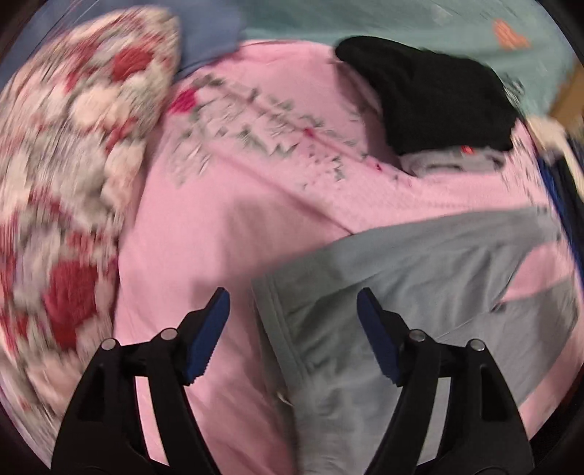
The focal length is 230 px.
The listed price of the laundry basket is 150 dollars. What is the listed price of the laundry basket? 150 dollars
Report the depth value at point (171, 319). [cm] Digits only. 16.7
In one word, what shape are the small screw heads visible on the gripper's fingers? Round
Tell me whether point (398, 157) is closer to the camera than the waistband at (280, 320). no
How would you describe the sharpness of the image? Soft and slightly blurry
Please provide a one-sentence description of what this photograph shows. A black two-fingered gripper is positioned above a grey garment lying on pink floral fabric, with other folded or bunched fabrics nearby.
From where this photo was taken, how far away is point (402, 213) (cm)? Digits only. 21.9
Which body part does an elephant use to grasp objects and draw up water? An elephant uses its trunk to grasp objects and draw up water.
